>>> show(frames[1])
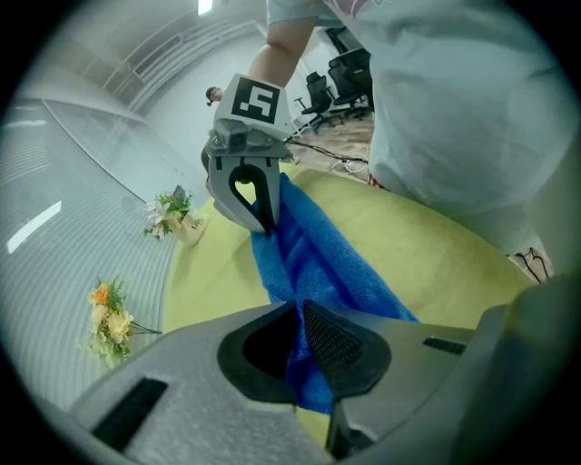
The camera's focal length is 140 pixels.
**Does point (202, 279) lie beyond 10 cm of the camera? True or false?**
true

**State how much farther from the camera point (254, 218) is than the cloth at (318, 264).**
about 2.8 cm

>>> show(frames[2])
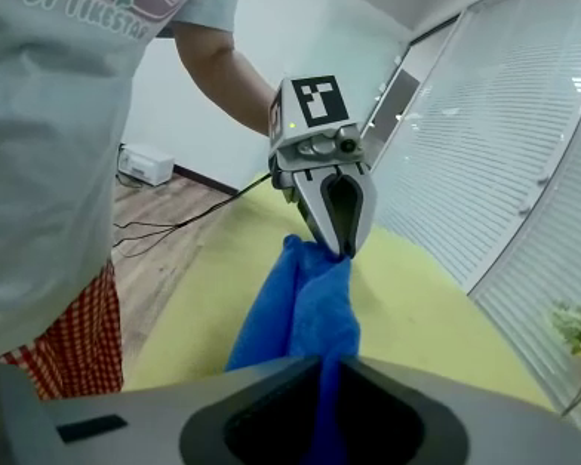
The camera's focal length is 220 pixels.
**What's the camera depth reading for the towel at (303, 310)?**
about 14.1 cm

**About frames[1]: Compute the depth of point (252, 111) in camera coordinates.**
about 12.1 cm

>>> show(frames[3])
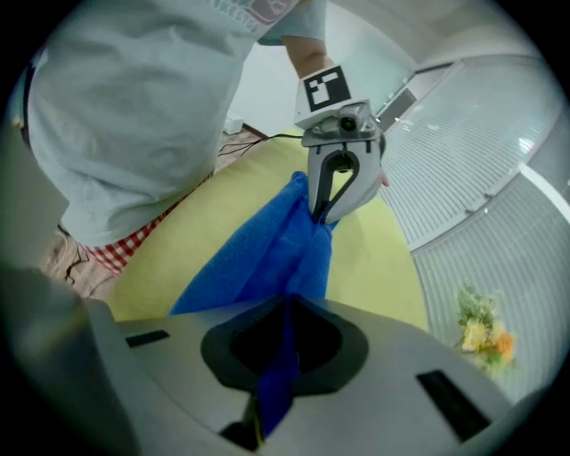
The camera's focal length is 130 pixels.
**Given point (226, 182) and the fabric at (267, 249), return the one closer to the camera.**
the fabric at (267, 249)

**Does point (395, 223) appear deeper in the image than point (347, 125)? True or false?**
true

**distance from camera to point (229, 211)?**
about 13.0 cm

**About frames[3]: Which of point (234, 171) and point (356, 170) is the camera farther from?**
point (234, 171)

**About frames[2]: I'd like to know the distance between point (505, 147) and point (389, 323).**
about 71.1 cm

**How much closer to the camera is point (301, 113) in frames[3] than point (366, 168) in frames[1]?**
106.8 cm

